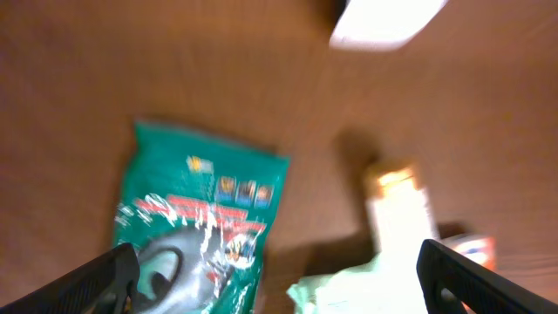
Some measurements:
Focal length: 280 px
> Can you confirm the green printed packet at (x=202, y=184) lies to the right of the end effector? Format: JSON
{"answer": false}
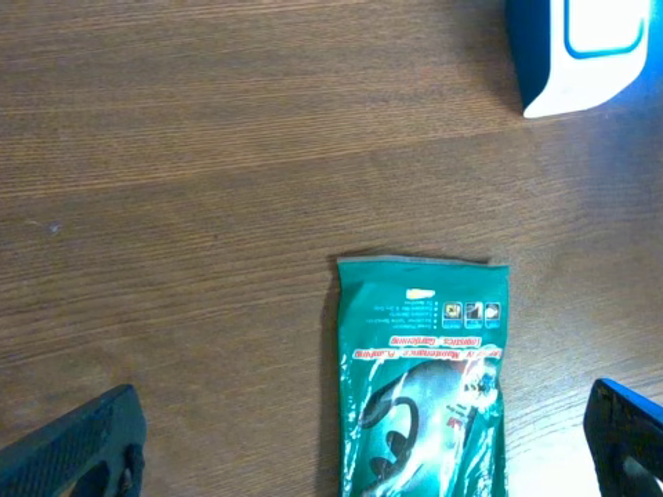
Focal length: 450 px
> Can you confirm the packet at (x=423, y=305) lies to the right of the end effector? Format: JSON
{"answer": true}
